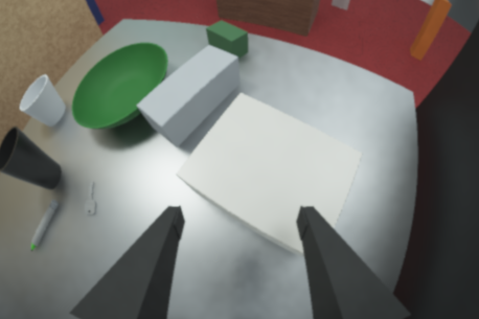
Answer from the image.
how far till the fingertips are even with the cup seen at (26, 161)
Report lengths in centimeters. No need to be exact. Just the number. 4
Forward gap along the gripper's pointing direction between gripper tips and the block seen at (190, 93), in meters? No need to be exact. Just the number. 0.14
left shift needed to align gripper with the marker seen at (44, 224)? Yes
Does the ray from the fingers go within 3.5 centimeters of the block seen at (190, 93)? No
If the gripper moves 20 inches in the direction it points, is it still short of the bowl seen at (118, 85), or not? No
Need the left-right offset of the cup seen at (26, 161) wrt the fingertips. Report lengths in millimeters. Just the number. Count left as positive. +292
